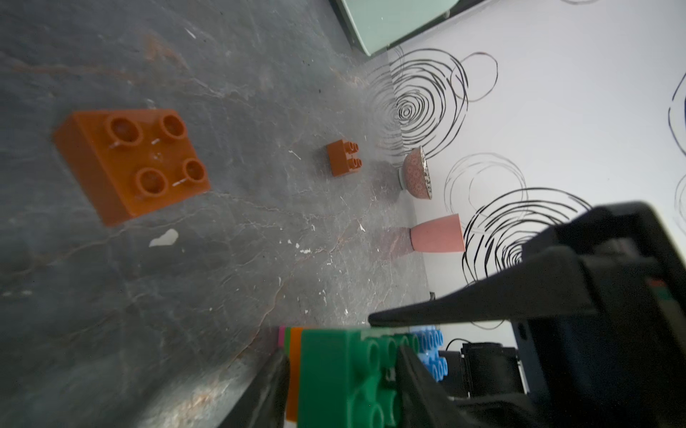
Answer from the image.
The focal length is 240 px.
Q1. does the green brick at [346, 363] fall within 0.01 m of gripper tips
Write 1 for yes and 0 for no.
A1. 0

